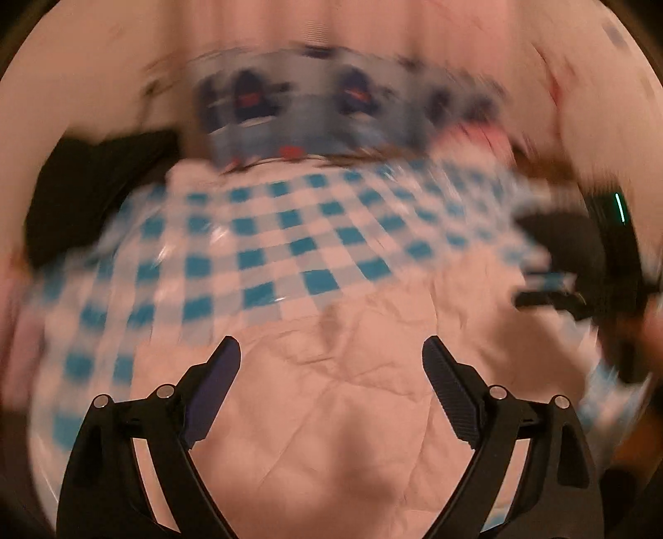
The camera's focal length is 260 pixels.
What depth would a depth sensor at the camera report for point x=315, y=229?
546mm
Where along the depth axis is point x=344, y=185, counting from the camera?
652mm
How far is point x=236, y=473 located from point x=344, y=185?
645mm
How much farther away does point x=136, y=385 sit than point x=236, y=473?
65mm
What's the depth of point x=170, y=167 in this frame?
561mm
